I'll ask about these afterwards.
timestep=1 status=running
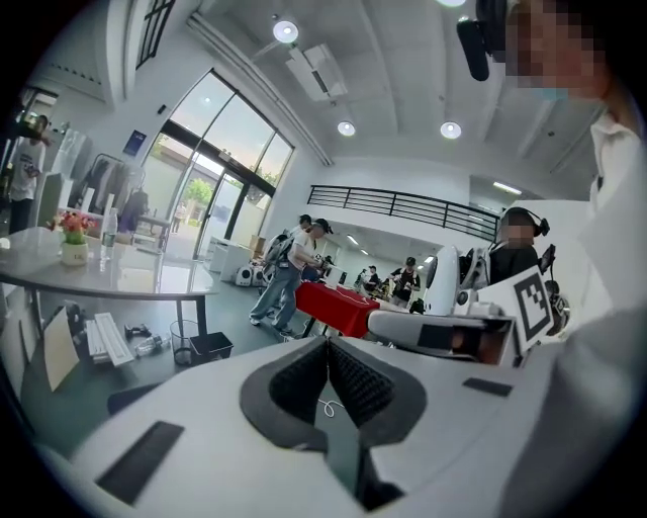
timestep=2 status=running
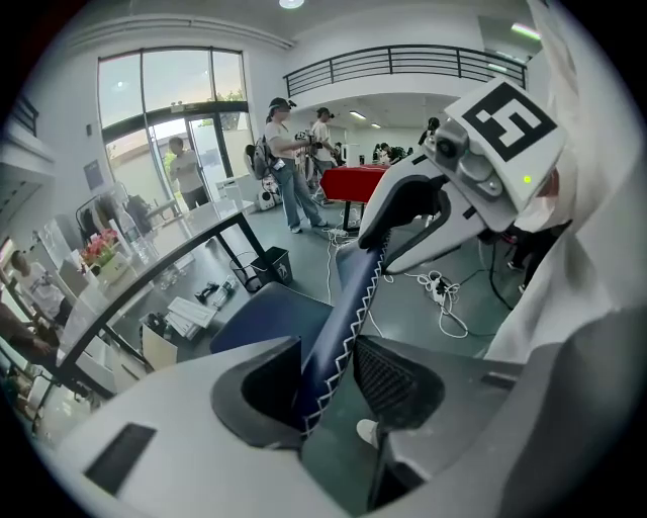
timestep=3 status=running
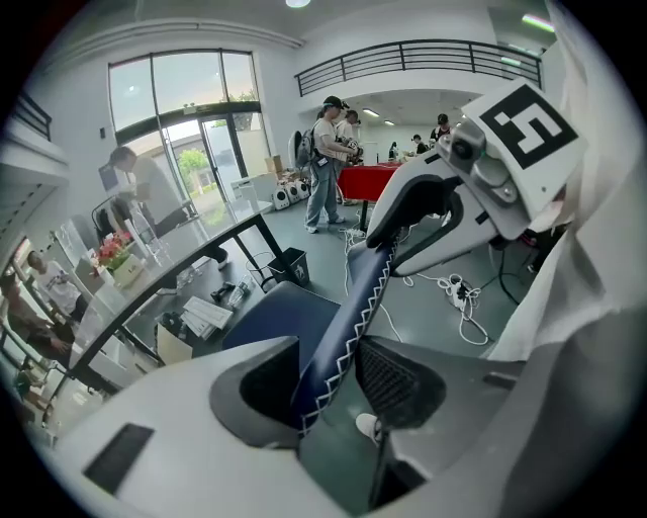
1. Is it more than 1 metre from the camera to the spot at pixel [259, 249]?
Yes.
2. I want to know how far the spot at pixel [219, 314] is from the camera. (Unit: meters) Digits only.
0.98
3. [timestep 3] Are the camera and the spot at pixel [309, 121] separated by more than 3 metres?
Yes.
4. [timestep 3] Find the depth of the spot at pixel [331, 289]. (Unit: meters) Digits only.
1.19
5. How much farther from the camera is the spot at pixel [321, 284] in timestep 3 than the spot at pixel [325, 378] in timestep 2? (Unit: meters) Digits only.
1.17
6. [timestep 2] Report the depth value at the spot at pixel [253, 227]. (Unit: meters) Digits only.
2.32
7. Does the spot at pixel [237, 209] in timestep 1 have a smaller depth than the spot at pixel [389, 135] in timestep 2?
Yes.
